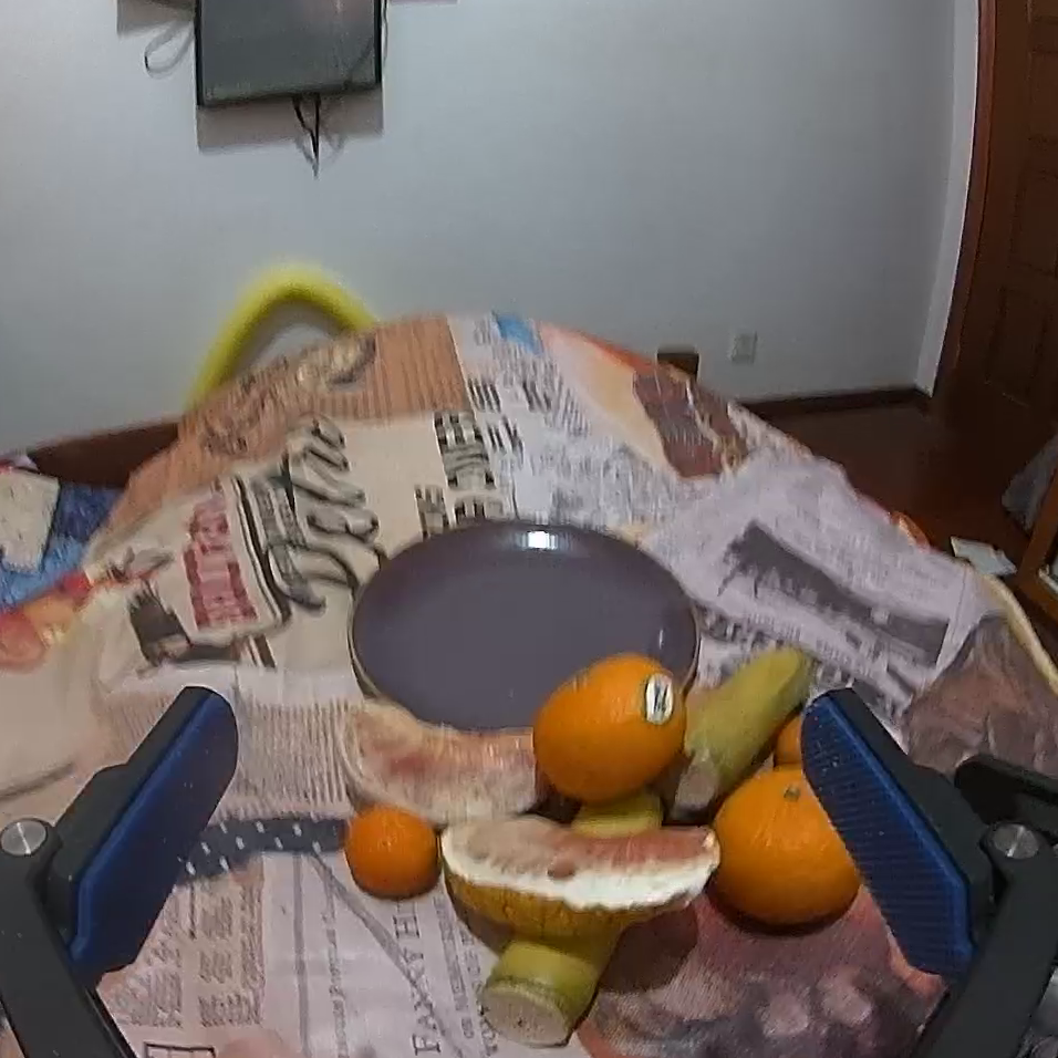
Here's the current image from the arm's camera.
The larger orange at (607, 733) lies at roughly 9.3 in from the camera.
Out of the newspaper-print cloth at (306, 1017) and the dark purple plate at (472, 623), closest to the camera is the newspaper-print cloth.
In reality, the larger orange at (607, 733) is 2.4 in wide.
